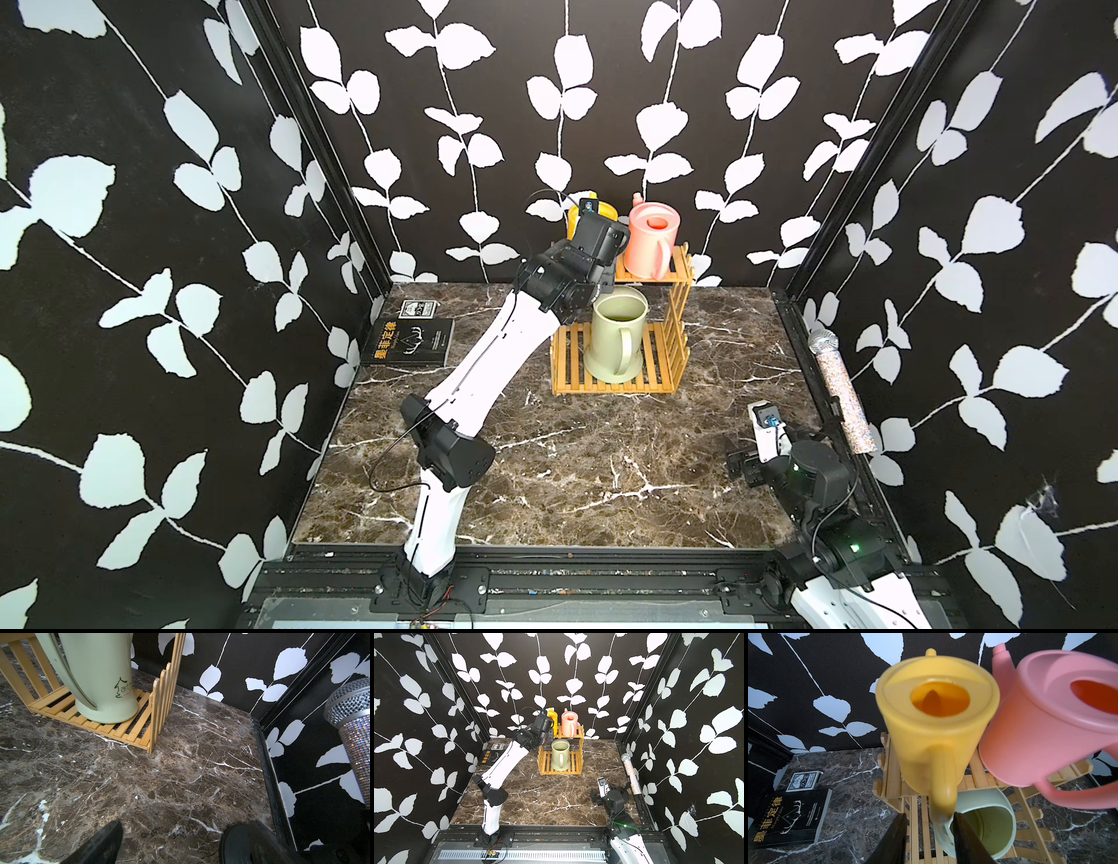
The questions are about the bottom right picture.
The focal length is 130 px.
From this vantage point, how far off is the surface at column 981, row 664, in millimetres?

328 mm or so.

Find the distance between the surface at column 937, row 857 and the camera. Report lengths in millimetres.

It's roughly 344 mm from the lens.

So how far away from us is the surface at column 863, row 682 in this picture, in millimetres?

The camera is 339 mm from the surface at column 863, row 682.

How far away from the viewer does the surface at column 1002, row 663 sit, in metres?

I'd estimate 0.161 m.

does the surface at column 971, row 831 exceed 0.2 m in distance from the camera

no

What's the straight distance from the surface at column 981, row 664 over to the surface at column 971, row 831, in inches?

They're about 14.4 in apart.

